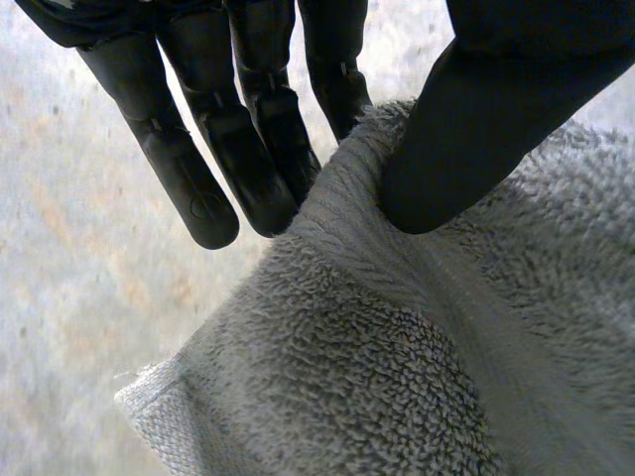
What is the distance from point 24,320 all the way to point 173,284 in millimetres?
191

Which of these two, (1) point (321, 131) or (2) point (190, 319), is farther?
(1) point (321, 131)

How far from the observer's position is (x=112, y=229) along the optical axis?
0.55 metres

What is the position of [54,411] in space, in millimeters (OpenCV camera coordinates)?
(-335, 215, 488)

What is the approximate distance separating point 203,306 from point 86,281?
0.16 metres

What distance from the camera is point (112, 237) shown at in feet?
1.80

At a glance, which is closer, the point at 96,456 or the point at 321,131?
the point at 96,456

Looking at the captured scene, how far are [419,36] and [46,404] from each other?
826 mm

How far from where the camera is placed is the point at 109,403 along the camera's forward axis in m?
0.50

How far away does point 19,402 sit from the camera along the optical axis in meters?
0.48

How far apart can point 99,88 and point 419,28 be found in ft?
1.85

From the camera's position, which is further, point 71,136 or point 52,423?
point 71,136

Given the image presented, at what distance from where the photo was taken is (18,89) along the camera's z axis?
0.58 meters

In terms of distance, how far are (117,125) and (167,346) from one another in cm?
34.0

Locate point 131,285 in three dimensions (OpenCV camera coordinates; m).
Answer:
(-0.259, 0.061, 0.538)

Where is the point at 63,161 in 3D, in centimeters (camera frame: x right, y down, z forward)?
(-37.2, -11.7, 56.2)

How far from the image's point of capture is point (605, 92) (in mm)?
757

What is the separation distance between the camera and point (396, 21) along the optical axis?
0.72 metres

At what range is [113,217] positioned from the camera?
21.85 inches

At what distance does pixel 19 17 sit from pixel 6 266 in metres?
0.40

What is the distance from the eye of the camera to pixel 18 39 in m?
0.59
